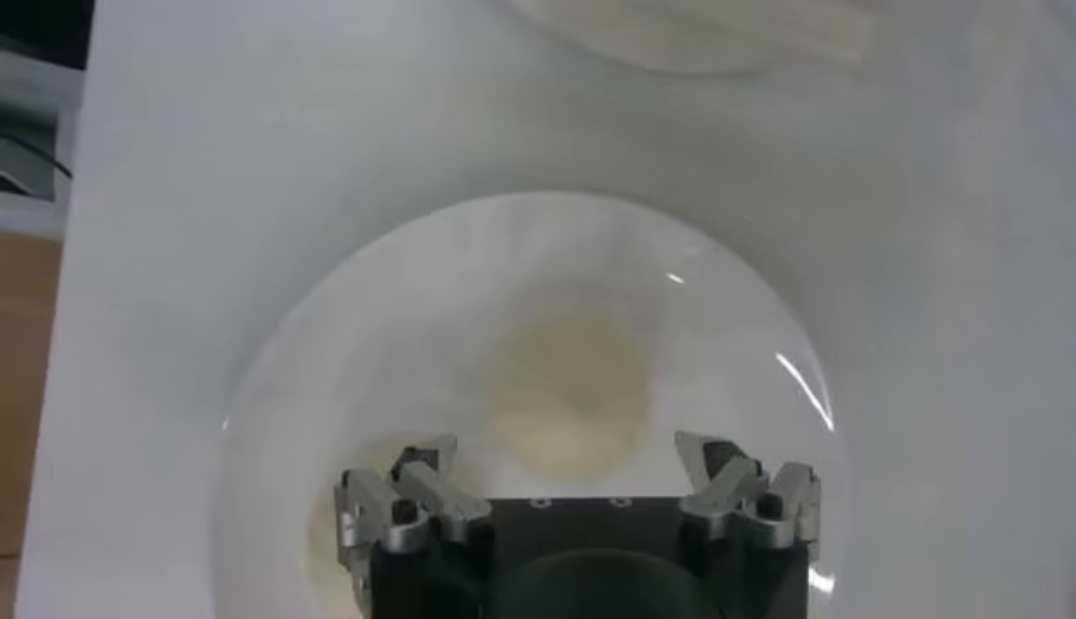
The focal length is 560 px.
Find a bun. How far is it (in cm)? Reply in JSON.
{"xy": [569, 394], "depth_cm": 28.1}
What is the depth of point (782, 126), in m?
0.299
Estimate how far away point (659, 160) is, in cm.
28.9
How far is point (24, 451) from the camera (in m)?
0.946
